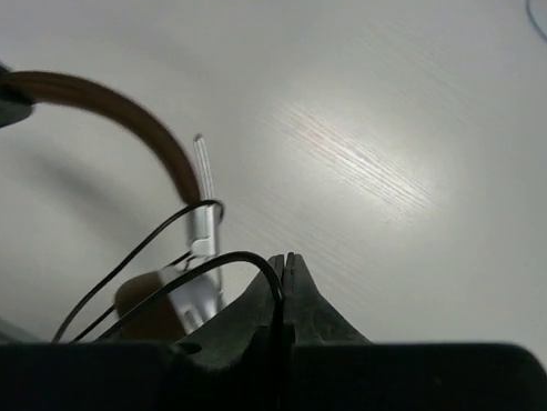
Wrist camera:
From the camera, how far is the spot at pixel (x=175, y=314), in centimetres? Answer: I'd say 21.2 cm.
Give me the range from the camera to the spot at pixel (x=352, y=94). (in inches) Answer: The depth is 15.8 in.
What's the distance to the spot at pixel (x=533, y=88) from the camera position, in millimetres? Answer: It's roughly 429 mm from the lens.
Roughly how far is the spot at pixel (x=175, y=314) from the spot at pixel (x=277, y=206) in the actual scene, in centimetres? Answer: I'd say 19.3 cm.
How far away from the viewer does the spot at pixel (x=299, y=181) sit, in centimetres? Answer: Roughly 39.4 cm.
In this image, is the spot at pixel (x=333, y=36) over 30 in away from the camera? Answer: nope
